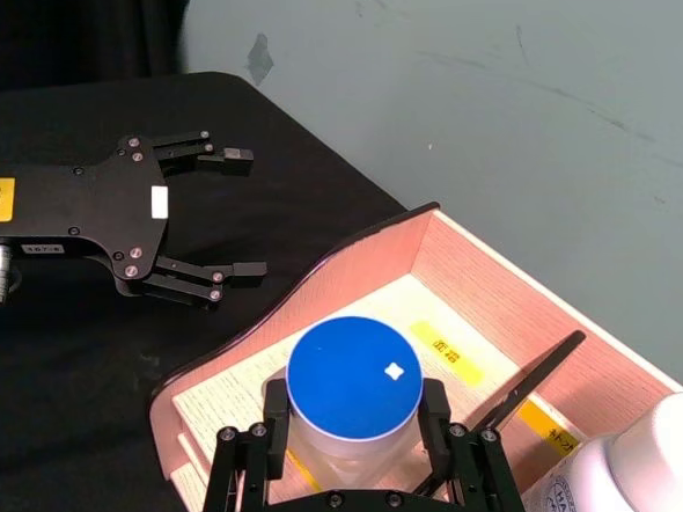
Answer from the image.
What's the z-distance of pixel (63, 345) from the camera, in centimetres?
32.1 cm

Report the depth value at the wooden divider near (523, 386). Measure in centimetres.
20.0 cm

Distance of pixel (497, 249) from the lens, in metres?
0.456 m

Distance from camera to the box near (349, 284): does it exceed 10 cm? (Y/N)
Y

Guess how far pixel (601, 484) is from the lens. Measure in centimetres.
13.9 cm

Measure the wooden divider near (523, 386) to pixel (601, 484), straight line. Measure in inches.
2.5 in

